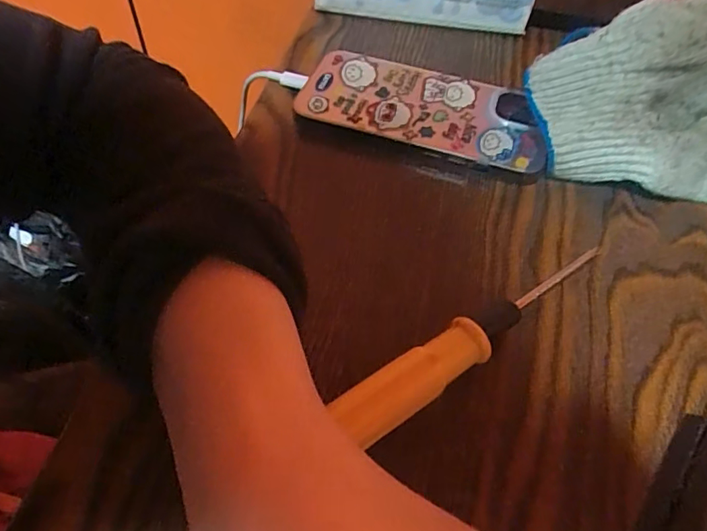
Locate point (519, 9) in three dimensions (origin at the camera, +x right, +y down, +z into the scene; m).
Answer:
(0.106, -0.164, 0.324)

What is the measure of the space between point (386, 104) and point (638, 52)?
0.125 m

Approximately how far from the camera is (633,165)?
250 millimetres

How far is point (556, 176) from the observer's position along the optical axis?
0.865ft

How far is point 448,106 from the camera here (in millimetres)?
286

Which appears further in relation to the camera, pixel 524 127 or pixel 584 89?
pixel 524 127

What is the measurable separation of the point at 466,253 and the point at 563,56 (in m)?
0.108

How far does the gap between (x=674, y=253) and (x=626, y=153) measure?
0.176ft

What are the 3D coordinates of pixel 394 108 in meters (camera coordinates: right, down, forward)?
(0.023, -0.088, 0.283)

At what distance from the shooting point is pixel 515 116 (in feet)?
0.924

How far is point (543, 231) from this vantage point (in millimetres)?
251

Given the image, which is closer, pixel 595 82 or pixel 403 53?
pixel 595 82

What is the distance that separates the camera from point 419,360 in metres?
0.187

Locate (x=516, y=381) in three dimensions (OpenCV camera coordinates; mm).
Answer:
(66, 47, 205)

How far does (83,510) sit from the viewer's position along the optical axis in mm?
170

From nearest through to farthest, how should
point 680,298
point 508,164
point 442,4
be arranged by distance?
point 680,298, point 508,164, point 442,4

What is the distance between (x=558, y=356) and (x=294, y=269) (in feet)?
0.403

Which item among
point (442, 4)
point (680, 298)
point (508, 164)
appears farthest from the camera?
point (442, 4)

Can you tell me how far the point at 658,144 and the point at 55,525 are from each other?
0.296 meters

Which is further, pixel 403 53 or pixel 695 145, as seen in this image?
pixel 403 53

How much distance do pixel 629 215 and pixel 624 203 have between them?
0.011 meters

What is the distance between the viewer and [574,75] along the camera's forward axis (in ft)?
0.814

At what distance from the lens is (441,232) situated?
0.817 ft
